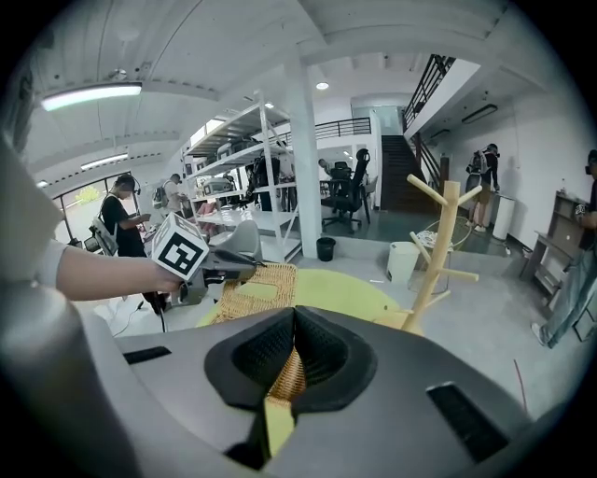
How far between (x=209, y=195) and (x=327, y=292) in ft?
7.057

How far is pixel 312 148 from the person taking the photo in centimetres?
145.6

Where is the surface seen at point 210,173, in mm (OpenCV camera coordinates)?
(-1446, -1068, 2016)

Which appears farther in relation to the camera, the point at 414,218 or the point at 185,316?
the point at 414,218

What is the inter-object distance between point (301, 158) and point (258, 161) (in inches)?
21.33

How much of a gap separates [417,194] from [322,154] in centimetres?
477.2

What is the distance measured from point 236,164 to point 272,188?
1.055m

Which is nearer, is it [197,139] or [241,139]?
[241,139]

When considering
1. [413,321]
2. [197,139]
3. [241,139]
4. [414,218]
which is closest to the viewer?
[413,321]

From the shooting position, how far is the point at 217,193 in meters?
1.901

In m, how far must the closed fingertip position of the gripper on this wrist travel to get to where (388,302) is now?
0.404

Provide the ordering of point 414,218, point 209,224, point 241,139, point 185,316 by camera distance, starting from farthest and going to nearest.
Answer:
point 209,224, point 414,218, point 241,139, point 185,316

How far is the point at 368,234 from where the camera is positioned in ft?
5.858

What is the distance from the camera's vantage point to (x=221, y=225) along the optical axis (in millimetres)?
3120

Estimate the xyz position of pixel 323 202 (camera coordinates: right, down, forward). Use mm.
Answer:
(371, -501, 1958)

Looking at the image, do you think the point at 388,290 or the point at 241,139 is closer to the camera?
the point at 388,290

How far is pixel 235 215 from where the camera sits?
2.184 meters

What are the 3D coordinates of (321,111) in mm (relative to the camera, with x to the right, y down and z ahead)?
(1129, -5873, 5251)

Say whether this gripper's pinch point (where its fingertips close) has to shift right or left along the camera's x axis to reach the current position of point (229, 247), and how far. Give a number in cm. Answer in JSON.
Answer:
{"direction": "left", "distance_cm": 58.2}

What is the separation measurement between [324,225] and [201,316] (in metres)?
1.908

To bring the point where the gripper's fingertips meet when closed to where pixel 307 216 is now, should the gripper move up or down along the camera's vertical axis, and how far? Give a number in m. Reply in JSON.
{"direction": "up", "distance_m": 0.318}

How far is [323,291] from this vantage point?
17.75 inches

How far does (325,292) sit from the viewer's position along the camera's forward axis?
446 mm

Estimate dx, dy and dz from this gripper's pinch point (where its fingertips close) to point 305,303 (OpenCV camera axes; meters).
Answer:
(0.033, 0.155, 0.310)

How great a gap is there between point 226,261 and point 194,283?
0.244ft

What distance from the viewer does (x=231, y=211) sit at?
8.301ft

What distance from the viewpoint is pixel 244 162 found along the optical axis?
6.135 feet
